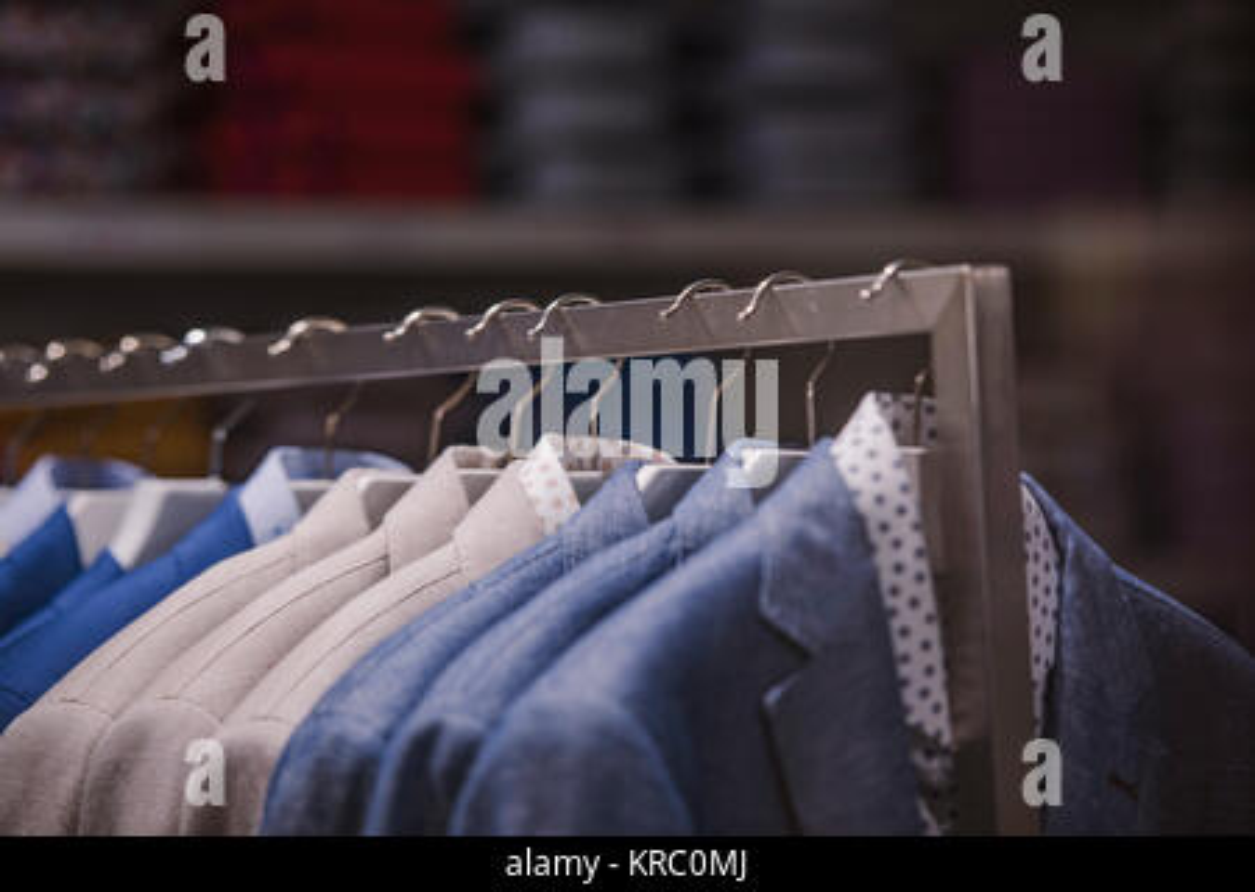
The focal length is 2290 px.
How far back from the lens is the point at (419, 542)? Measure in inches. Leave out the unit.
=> 82.7
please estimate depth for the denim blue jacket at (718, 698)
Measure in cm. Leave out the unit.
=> 177.0
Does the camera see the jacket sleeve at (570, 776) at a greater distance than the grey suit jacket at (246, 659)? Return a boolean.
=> false
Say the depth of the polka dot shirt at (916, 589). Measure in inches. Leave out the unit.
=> 73.6
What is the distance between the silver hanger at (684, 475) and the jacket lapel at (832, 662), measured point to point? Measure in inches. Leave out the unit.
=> 11.3
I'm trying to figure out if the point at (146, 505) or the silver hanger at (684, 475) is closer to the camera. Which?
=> silver hanger at (684, 475)
